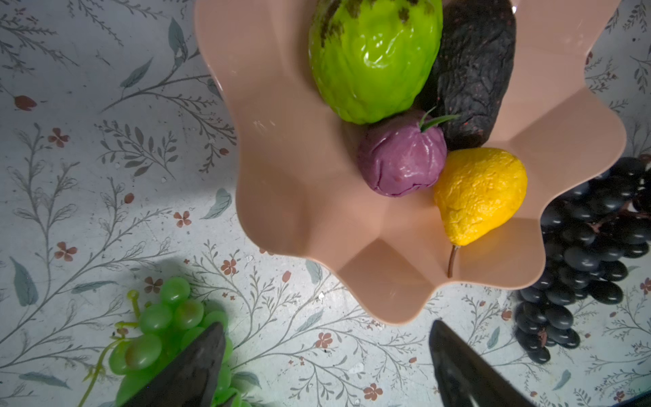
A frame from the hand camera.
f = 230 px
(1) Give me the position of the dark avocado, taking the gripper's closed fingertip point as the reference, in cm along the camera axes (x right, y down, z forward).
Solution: 8.6, -11.7, 4.3
